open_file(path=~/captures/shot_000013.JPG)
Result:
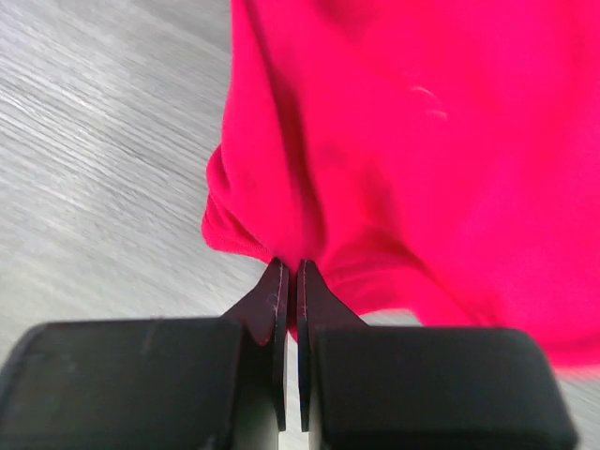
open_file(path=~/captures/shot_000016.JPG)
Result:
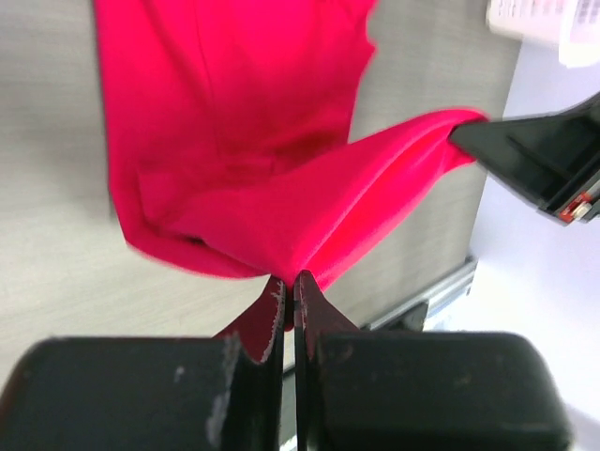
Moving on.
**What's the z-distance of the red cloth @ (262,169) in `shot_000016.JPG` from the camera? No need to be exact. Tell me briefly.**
Around 0.30m.

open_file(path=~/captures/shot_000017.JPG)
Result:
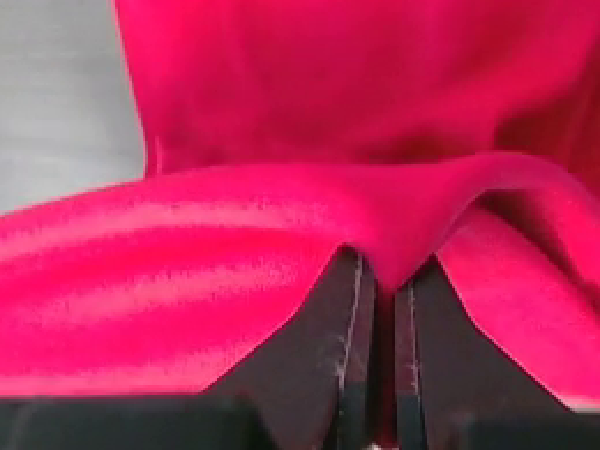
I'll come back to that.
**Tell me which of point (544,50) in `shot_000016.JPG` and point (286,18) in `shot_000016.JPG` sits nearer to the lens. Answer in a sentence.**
Pretty sure it's point (286,18) in `shot_000016.JPG`.

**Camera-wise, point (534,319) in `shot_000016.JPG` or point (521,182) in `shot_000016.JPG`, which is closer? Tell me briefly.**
Point (521,182) in `shot_000016.JPG`, it seems.

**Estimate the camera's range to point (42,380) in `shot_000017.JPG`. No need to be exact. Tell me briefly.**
Depth: 0.23m.

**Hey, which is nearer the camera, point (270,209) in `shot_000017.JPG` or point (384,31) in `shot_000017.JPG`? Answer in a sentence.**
Point (270,209) in `shot_000017.JPG` is closer to the camera.

